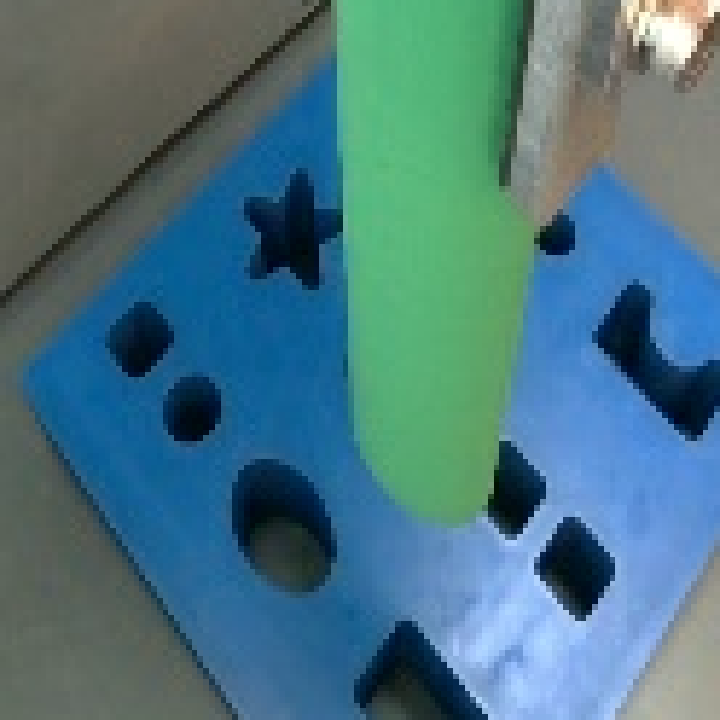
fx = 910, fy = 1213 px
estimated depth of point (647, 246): 0.38 metres.
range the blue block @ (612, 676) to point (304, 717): 0.11 metres.
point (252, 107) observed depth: 0.47 metres.
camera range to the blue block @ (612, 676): 0.32 metres.
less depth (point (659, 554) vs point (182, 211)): Point (659, 554).
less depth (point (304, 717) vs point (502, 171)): Point (502, 171).
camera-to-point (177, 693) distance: 0.37 metres.
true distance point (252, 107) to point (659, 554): 0.26 metres.
